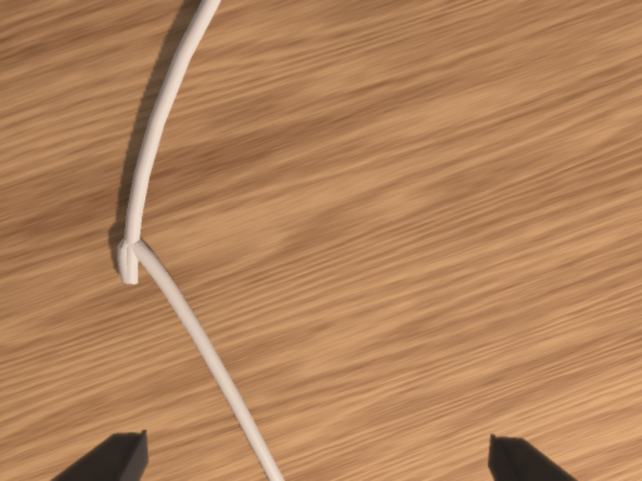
Between the spot at (315, 410) and the spot at (42, 143), the one that comes first in depth is the spot at (42, 143).
From the viewpoint of this photo, the spot at (201, 368) is 23.8 centimetres away.
In camera coordinates, the spot at (505, 340) has a depth of 24.8 centimetres.
The distance between the lens and the spot at (168, 271) is 22.8 centimetres.
